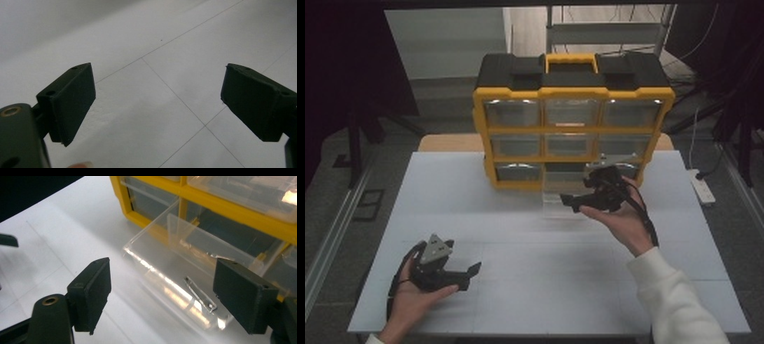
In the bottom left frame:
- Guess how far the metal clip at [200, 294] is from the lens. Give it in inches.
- Somewhere near 9.0 inches.
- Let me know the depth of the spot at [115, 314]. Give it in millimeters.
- It's roughly 227 millimeters from the lens.
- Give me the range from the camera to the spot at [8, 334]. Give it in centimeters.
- Roughly 5.6 centimeters from the viewpoint.
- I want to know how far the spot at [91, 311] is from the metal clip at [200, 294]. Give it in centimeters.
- Estimated: 19.1 centimeters.
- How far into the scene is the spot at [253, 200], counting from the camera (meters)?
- 0.140 meters from the camera.
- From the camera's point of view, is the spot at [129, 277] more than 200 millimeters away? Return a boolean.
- true
